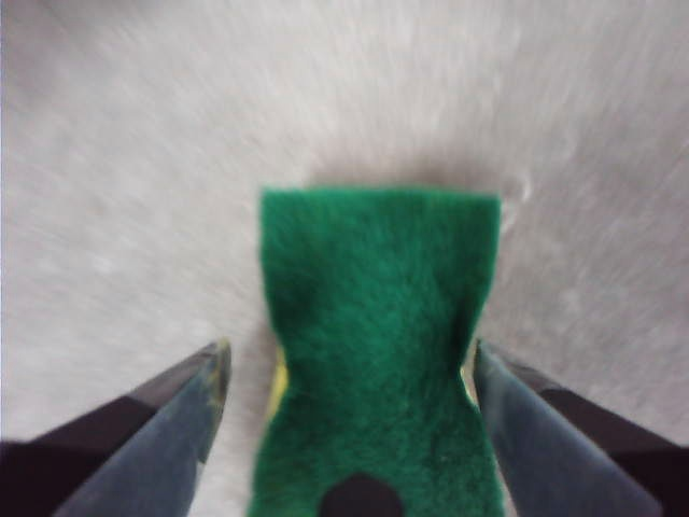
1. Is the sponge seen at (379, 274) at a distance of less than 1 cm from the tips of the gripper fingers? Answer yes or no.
no
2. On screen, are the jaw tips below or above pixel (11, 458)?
above
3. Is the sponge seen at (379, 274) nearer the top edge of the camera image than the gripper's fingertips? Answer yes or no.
yes
